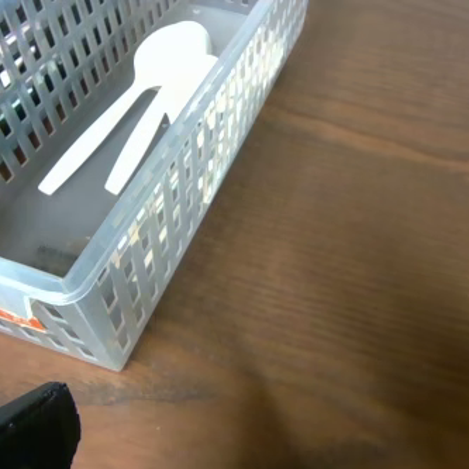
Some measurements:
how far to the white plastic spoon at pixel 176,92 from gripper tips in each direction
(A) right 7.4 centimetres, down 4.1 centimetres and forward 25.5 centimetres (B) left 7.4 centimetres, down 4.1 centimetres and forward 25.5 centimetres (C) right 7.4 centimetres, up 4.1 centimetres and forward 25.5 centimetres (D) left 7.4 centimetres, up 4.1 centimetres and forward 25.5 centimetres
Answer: (D)
